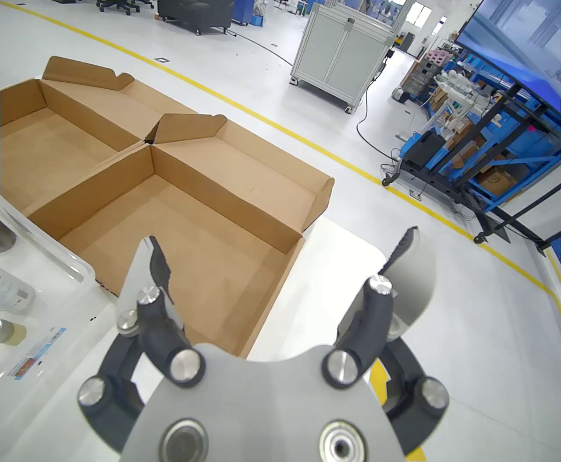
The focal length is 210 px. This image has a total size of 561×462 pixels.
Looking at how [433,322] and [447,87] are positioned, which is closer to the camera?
[433,322]

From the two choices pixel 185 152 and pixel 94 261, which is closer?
pixel 94 261

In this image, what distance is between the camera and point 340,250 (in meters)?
0.432

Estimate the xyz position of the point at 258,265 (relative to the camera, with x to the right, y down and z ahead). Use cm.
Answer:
(-2.8, 7.6, 36.7)

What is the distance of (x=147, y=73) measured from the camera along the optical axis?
1824 mm

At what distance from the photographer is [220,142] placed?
513mm

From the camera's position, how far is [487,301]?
1.248m

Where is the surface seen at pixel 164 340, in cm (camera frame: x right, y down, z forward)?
(-3.7, 4.0, 6.8)

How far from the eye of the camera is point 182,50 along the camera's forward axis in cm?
236.3

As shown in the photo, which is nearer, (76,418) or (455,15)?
(76,418)

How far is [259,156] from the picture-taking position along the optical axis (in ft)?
1.744

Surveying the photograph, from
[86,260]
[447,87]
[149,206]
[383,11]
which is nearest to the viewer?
[86,260]

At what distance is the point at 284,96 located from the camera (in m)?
2.323

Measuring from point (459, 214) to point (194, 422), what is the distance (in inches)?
97.84

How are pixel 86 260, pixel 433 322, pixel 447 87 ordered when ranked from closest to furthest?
pixel 86 260 < pixel 433 322 < pixel 447 87

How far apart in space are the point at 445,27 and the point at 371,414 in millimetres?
6967

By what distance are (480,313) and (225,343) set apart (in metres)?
1.647

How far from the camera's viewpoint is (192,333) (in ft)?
0.922

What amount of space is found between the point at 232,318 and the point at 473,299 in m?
1.657

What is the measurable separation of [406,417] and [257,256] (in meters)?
0.327

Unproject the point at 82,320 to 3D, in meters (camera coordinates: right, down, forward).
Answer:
(-0.214, 0.110, 0.220)

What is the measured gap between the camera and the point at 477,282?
1334 mm

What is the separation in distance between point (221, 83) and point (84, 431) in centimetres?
254.0
